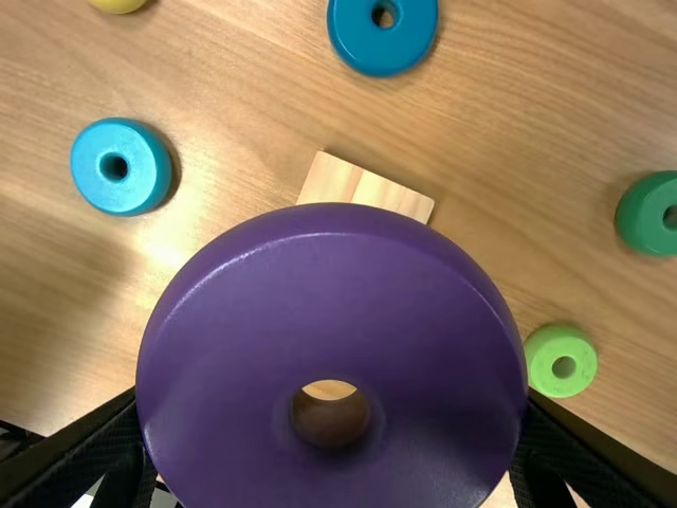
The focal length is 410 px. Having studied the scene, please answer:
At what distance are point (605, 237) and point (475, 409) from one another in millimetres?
276

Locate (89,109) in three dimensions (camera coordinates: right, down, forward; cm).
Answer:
(-16.1, -9.8, 27.1)

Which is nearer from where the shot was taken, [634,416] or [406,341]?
[406,341]

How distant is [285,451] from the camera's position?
0.078 metres

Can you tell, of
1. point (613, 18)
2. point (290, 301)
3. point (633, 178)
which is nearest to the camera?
point (290, 301)

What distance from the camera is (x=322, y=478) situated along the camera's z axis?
79 millimetres

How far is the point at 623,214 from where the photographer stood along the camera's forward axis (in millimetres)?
279

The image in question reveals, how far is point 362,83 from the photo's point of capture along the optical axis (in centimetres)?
26.8

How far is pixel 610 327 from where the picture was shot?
0.306 meters

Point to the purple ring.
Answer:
(328,265)

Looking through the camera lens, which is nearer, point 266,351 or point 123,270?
point 266,351

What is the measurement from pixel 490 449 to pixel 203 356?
0.188ft

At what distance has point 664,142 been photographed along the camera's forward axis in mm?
277

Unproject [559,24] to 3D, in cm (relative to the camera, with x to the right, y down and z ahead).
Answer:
(14.6, -14.8, 26.1)

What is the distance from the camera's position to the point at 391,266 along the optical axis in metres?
0.069

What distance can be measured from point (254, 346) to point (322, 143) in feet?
0.735

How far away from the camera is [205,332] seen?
0.233 ft

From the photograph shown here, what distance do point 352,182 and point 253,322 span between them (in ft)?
0.666
